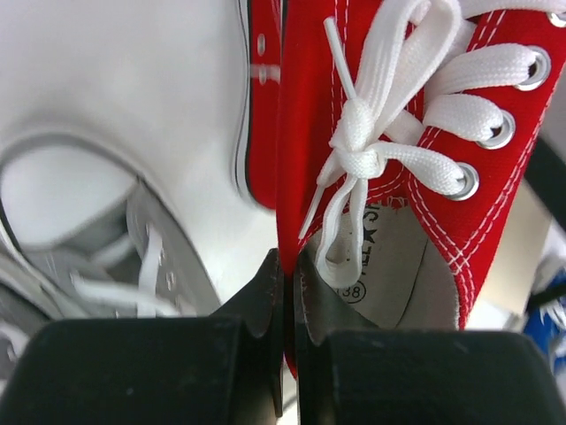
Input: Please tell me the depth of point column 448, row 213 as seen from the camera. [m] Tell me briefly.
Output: Roughly 0.106 m.
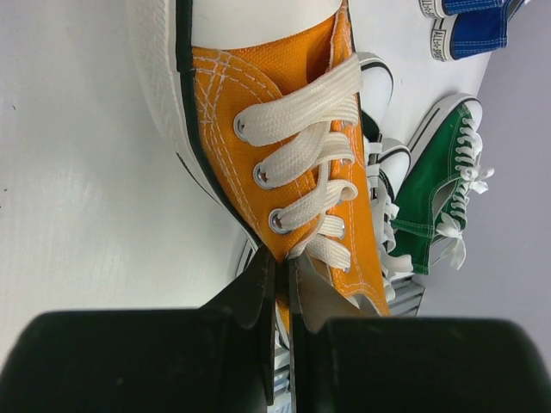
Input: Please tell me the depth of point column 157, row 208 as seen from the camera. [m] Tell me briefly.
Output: Roughly 0.225 m.
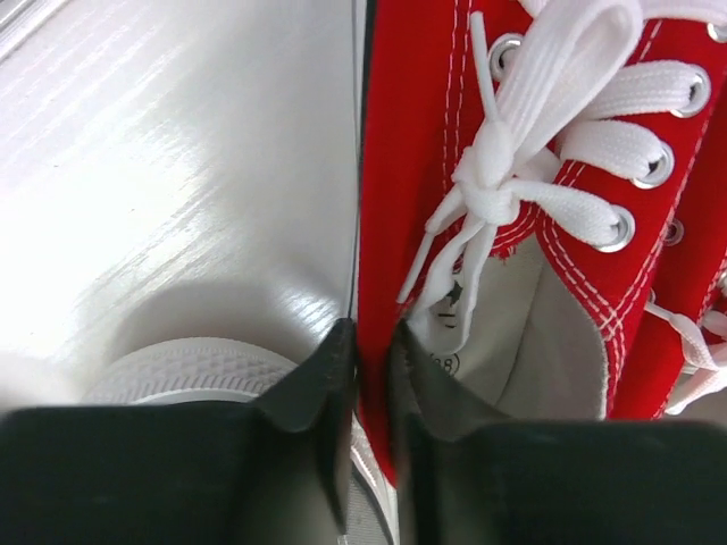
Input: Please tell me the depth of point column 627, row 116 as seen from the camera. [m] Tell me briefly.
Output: Roughly 0.098 m.
